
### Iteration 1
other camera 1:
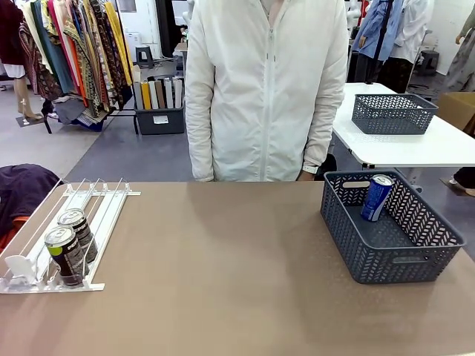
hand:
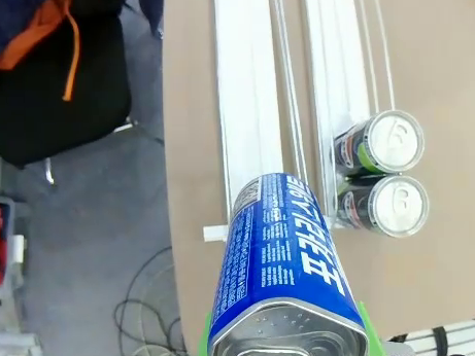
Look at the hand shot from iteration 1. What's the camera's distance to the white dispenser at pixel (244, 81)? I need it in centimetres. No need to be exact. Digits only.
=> 45

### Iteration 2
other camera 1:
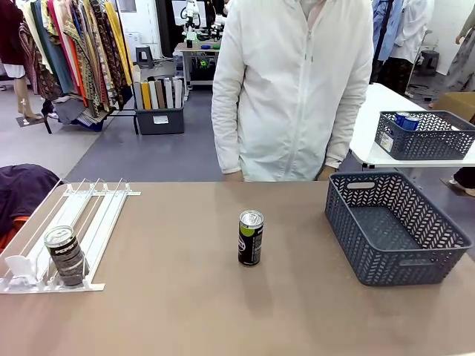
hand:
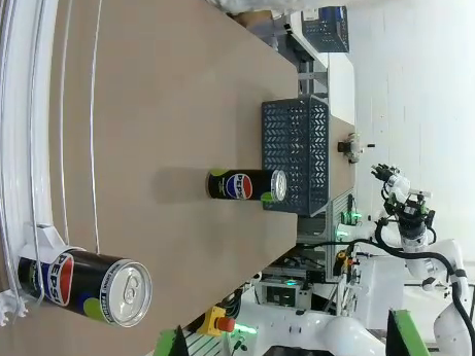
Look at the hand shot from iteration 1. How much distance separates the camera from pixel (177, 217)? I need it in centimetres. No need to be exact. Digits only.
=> 45

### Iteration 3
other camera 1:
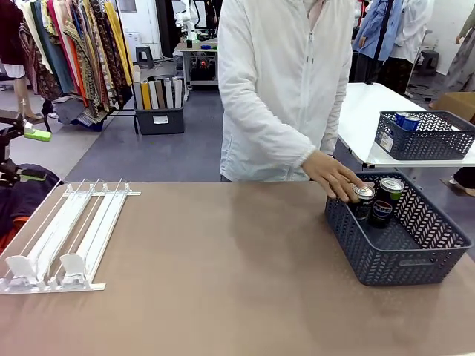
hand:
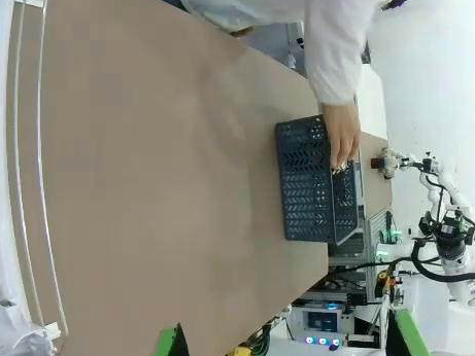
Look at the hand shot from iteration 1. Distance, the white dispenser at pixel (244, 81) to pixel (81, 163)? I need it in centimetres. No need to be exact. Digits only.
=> 115
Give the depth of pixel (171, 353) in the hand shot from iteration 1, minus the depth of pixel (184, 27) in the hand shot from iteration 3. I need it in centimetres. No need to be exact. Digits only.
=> 76
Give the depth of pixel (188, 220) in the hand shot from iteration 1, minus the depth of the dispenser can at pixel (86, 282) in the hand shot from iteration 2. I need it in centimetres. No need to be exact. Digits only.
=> 17
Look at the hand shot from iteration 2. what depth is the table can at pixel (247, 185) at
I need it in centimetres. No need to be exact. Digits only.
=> 66
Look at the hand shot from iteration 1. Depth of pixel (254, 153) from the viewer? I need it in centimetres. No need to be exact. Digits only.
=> 44
